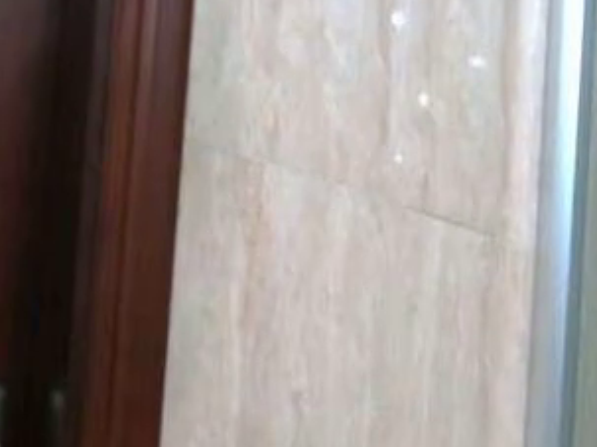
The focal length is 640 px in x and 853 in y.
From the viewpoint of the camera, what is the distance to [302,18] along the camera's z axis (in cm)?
60.8

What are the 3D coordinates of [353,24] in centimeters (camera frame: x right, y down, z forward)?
(4.8, -14.0, 64.4)

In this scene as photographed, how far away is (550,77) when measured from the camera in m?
0.816

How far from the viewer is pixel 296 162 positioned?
1.931ft

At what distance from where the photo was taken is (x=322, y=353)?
1.947ft

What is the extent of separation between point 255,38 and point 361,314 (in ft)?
0.705

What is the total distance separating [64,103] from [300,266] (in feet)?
0.753

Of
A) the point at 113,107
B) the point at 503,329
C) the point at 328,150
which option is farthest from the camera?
the point at 503,329

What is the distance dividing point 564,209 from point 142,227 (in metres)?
0.512

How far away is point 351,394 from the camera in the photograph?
0.613m

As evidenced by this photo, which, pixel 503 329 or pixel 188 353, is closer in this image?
pixel 188 353

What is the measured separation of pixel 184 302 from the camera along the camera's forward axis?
0.511 m

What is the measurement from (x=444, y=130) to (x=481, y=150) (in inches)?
2.34

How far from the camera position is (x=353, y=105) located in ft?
2.085

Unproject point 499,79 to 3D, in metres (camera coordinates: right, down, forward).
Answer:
(0.217, -0.117, 0.772)

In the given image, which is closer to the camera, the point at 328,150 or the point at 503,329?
the point at 328,150

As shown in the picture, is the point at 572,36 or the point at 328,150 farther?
the point at 572,36

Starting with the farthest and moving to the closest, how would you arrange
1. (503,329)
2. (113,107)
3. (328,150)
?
(503,329)
(328,150)
(113,107)

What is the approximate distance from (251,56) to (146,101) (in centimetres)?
11.4

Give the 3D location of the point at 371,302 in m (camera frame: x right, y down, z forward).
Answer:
(0.067, 0.058, 0.634)

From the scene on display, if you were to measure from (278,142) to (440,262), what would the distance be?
21.8 centimetres

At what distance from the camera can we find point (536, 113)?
31.92 inches

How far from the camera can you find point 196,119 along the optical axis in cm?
53.1
